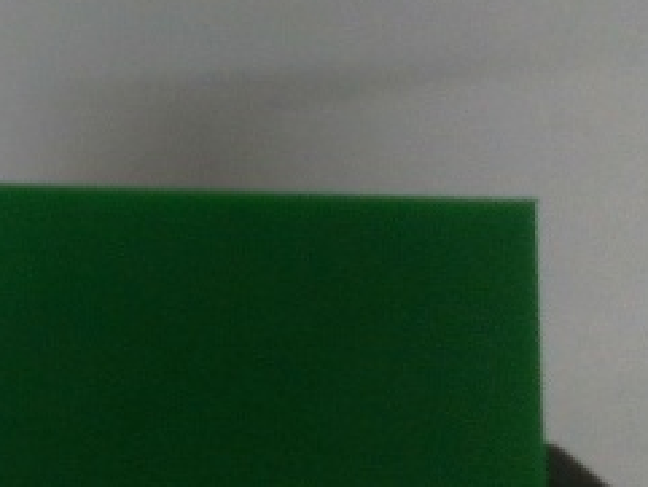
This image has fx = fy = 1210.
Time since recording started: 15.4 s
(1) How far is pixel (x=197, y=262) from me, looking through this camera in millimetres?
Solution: 104 mm.
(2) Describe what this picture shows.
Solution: A flat, straight-edged green object fills much of the lower left in front of a plain grey surface, with a bit of something dark at the lower right.
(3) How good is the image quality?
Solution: The image is dim, grainy and slightly blurry.
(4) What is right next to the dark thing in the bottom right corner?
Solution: The green object
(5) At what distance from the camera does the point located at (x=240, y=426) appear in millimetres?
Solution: 102 mm.
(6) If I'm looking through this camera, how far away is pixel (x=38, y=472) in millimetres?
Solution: 98 mm.
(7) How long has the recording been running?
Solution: 15.4 s
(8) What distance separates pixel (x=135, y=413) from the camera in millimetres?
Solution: 101 mm.
